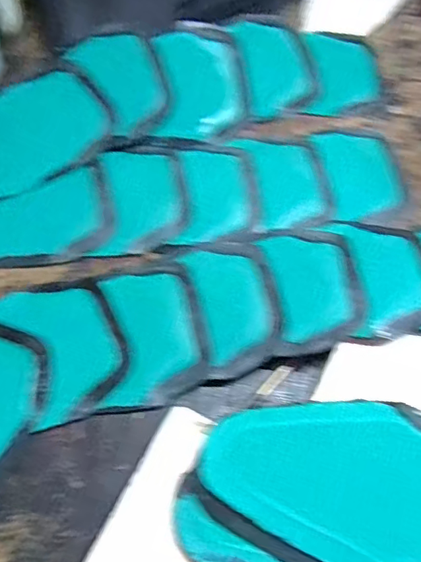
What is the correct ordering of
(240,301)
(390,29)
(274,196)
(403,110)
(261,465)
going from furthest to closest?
(390,29) > (403,110) > (274,196) > (240,301) > (261,465)

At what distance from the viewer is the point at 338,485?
0.296 meters

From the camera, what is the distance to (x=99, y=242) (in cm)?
41.4

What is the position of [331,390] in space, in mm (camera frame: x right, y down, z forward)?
(81, 74, 342)

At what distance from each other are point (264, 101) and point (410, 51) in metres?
0.170

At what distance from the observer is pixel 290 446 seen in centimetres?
30.4

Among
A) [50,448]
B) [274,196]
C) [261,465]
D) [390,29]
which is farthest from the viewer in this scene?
[390,29]

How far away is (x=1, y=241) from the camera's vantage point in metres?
0.418

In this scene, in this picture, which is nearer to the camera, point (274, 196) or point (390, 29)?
point (274, 196)

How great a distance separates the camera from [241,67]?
0.477 metres

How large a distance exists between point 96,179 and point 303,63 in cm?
22.1

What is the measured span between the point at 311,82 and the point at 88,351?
1.041ft

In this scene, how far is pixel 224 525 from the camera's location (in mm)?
284

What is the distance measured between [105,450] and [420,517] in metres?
0.198

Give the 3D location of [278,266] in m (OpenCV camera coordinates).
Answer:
(0.051, -0.011, 0.389)

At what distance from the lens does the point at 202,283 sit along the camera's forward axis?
1.266 feet

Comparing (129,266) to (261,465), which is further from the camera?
(129,266)

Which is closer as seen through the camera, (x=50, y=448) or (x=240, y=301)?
(x=50, y=448)

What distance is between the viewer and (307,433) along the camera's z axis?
1.014ft

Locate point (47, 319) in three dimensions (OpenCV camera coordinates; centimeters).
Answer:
(-11.8, 2.9, 37.9)

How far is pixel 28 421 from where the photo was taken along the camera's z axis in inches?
13.40

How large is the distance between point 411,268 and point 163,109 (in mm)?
244

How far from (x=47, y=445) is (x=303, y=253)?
8.91 inches
